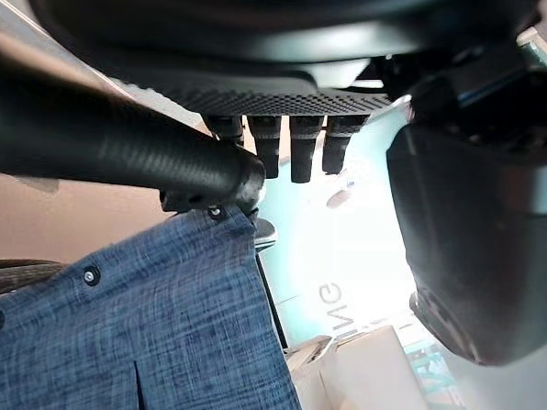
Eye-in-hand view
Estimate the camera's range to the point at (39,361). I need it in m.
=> 0.229
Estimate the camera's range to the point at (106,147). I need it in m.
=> 0.073
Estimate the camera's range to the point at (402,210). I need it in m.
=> 0.068
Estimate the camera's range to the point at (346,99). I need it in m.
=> 0.073
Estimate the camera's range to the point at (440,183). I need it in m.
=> 0.056
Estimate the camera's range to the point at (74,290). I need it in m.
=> 0.236
